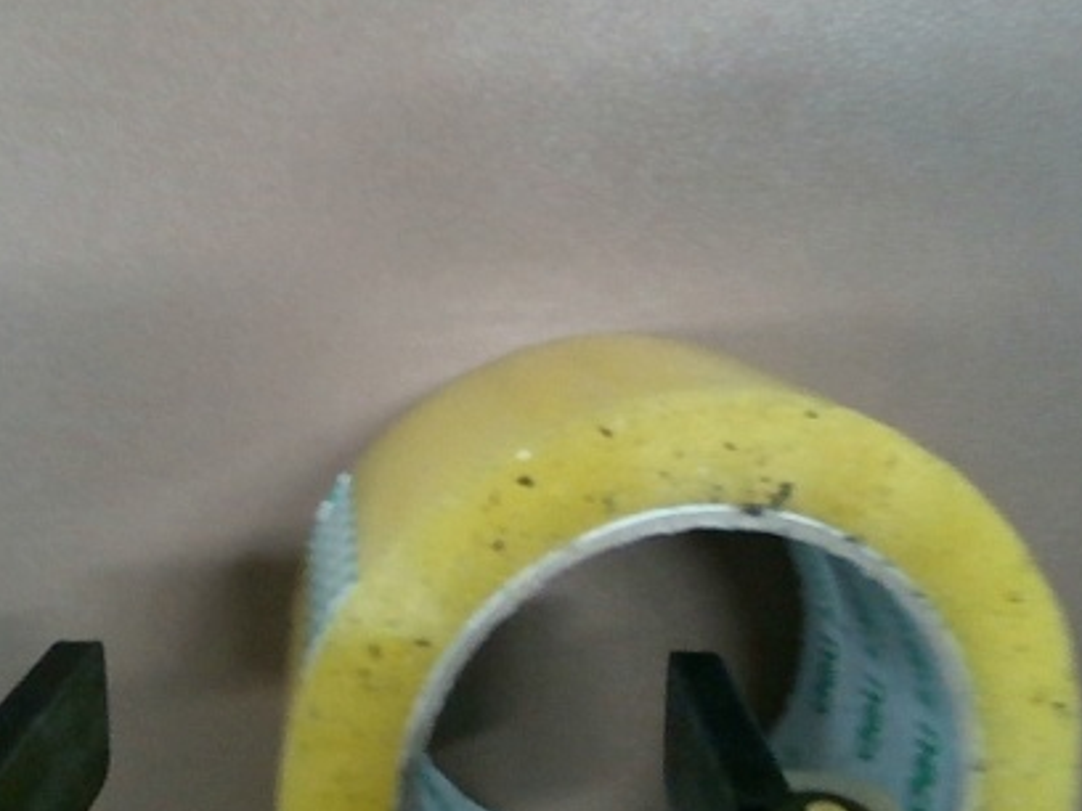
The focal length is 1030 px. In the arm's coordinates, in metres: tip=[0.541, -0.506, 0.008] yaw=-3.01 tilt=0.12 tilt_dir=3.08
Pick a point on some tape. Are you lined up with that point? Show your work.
Tape: at (568, 451)
Spot straight below the gripper: (386, 712)
Error right in the picture ≈ 0.020 m
Error up in the picture ≈ 0.052 m
Picture right, in the arm's axes = (cos(yaw), sin(yaw)) = (cos(-3.01), sin(-3.01)) = (-0.991, -0.131)
Picture up, in the arm's axes = (-sin(yaw), cos(yaw)) = (0.131, -0.991)
Move = error right × picture right + error up × picture up = 0.020 × (-0.991, -0.131) + 0.052 × (0.131, -0.991) = (-0.013, -0.054) m
Goal = tip + move = (0.541, -0.506) + (-0.013, -0.054) = (0.528, -0.560) m
Distance to move = √((-0.013)² + (-0.054)²) = 0.056 m
Lined up (within 0.02 m)? 0.056 ≥ 0.02, so no
